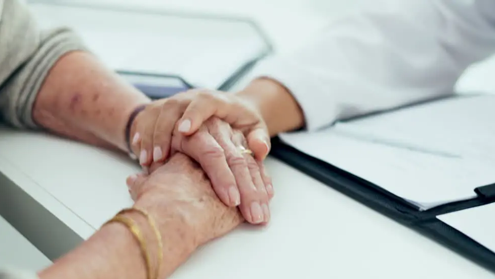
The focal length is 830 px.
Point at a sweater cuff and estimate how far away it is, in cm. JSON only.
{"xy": [41, 71], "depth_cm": 75.4}
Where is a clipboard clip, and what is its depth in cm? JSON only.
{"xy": [493, 191], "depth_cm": 65.7}
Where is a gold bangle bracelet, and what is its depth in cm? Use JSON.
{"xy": [145, 256], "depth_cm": 56.3}
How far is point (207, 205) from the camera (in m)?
0.627
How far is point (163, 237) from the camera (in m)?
0.583
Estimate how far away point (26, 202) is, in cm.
66.2
